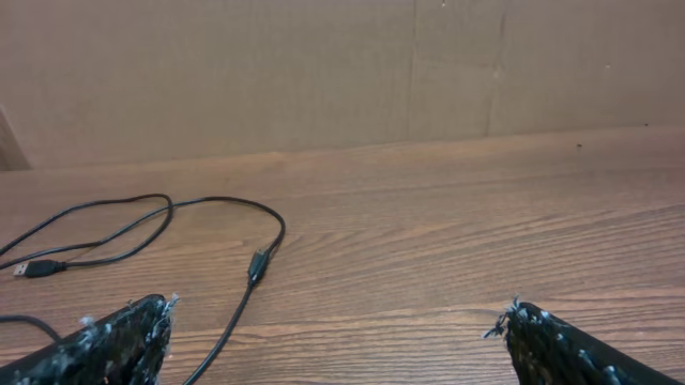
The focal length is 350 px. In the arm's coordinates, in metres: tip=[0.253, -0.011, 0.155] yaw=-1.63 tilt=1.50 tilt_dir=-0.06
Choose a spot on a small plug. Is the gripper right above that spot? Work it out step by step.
Small plug: pixel (36, 268)
Where the gripper would land: below the image
Gap right in the image ~ -0.329 m
Gap up in the image ~ 0.208 m
Image right, in the arm's axes = (cos(yaw), sin(yaw)) = (cos(-1.63), sin(-1.63)) = (-0.059, -0.998)
Image up, in the arm's axes = (-sin(yaw), cos(yaw)) = (0.998, -0.059)
Move = gap right * image right + gap up * image up = -0.329 * (-0.059, -0.998) + 0.208 * (0.998, -0.059) = (0.227, 0.316) m
New position = tip + move = (0.253, -0.011) + (0.227, 0.316) = (0.480, 0.305) m
Length of the move = sqrt(0.227**2 + 0.316**2) = 0.389 m
Lined up (within 0.02 m)? 0.389 >= 0.02, so no
